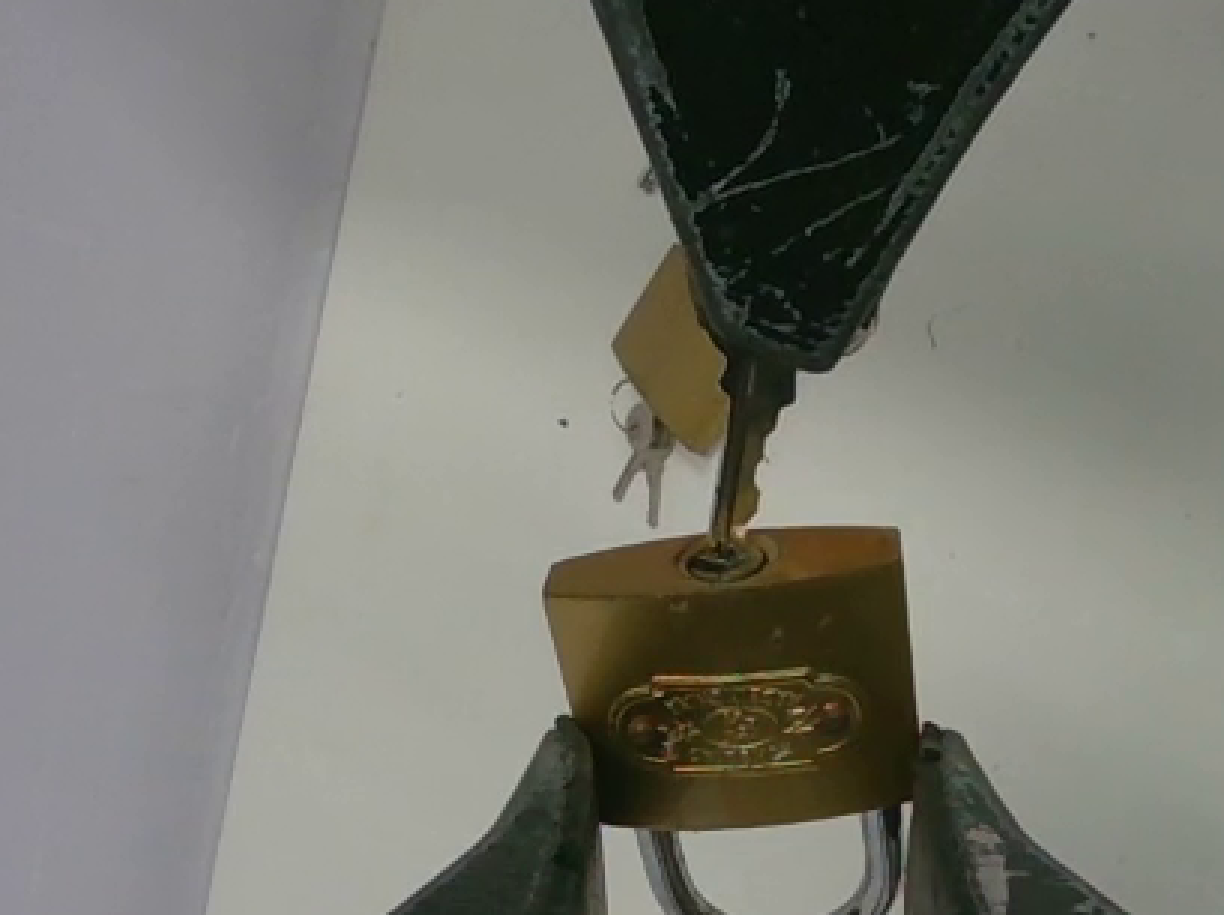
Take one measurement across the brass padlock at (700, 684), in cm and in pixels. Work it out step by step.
Actual size ≈ 3.6 cm
Opposite edges: (570, 698), (909, 663)
Size in the image = sqrt((909 - 570)^2 + (698 - 663)^2) = 341 px
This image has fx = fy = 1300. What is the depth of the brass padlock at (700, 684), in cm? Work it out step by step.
Distance = focal length * actual size / size in the image = 1300 * 3.6 / 341 = 13.7 cm
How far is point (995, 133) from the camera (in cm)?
42.0
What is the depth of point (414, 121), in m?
0.641
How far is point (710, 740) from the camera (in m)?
0.137
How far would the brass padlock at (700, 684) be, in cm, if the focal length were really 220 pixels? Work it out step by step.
Distance = focal length * actual size / size in the image = 220 * 3.6 / 341 = 2.3 cm
